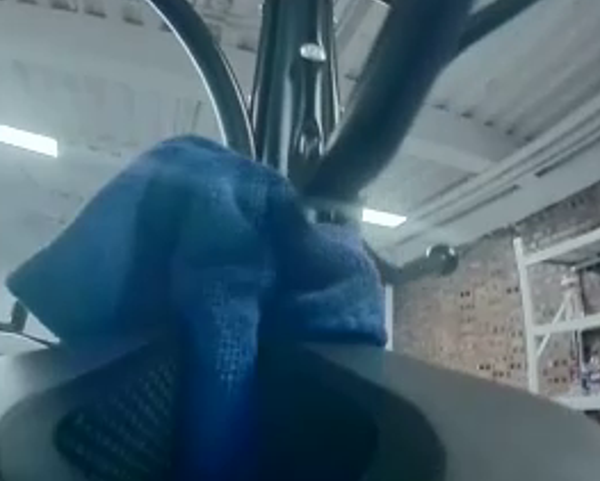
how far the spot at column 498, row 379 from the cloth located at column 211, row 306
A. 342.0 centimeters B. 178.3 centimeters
A
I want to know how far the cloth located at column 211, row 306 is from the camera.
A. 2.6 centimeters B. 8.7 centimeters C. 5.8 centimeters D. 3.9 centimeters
B
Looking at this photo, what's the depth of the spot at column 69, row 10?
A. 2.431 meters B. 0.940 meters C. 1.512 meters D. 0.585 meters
C
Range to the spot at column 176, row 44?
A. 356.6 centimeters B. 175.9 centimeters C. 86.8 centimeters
B
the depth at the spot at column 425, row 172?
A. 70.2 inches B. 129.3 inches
B
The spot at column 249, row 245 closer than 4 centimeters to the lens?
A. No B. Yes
A
